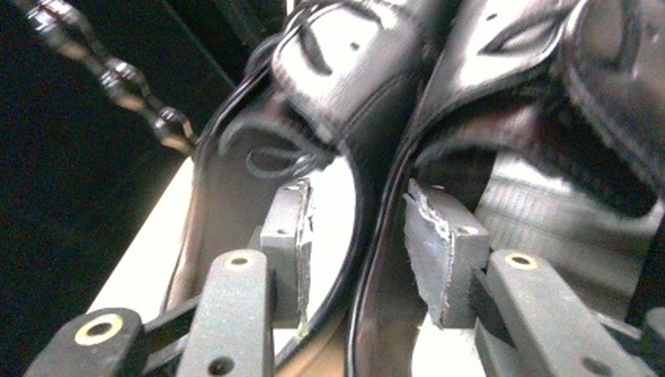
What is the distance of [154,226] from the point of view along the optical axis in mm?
465

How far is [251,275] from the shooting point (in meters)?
0.065

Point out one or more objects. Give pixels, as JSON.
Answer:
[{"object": "black shoe", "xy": [377, 236]}]

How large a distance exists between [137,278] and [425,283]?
439 millimetres

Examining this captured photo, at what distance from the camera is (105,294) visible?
0.430 meters

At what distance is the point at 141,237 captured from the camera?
0.462 meters

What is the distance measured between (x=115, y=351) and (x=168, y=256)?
414 millimetres

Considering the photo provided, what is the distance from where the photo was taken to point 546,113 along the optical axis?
0.080 meters

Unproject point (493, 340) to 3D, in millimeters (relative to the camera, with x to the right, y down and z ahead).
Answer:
(30, 28, 63)

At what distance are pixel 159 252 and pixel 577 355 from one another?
1.528 feet

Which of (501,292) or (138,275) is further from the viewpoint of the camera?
(138,275)

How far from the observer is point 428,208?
0.084 m

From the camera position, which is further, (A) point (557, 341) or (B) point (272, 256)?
(B) point (272, 256)

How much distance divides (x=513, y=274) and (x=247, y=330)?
0.165 feet

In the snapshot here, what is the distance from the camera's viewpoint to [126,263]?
0.447 metres

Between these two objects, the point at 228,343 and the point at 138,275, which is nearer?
the point at 228,343

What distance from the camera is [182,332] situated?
64mm

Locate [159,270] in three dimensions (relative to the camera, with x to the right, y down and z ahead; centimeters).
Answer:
(-21.1, 10.1, 41.5)
